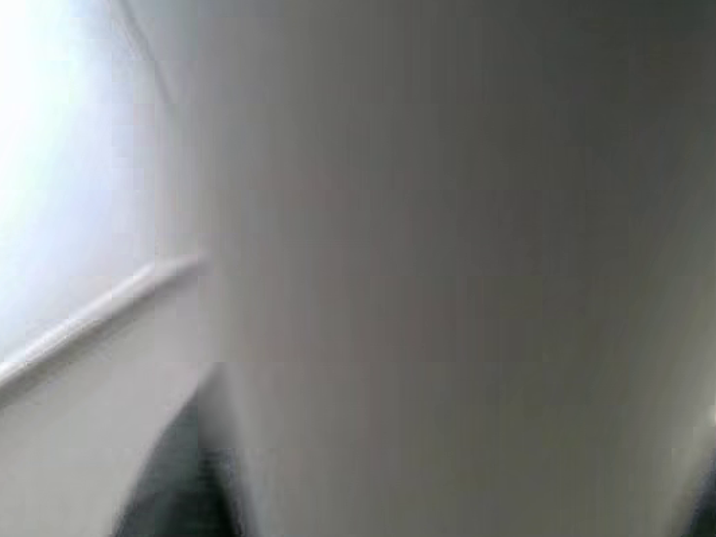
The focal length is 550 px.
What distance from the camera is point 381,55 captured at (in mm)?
71

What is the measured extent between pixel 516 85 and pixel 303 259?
3.6 cm

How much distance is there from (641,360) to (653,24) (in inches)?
2.08

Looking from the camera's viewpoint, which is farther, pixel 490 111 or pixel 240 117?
pixel 240 117

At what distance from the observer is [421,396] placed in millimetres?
61

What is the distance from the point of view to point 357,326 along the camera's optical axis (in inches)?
2.44

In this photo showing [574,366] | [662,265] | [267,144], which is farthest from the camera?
[267,144]

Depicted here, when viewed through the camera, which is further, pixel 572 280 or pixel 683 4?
pixel 683 4

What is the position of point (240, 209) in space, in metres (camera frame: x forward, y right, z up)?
(0.119, -0.026, 0.013)

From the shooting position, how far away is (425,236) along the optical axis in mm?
61

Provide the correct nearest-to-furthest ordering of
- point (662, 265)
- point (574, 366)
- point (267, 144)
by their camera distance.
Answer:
point (574, 366), point (662, 265), point (267, 144)

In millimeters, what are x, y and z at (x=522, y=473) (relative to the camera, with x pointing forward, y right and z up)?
(73, 22, -27)

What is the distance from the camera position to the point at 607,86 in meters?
0.075

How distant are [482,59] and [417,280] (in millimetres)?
29

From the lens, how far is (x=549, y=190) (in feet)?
0.214

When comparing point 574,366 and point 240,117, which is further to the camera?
point 240,117

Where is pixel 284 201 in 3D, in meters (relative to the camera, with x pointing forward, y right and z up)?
(0.093, -0.012, 0.012)

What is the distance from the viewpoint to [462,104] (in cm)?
6.7

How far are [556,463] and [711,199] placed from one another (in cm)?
6.6

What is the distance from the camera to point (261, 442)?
0.078m

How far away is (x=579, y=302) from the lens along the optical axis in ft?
0.196
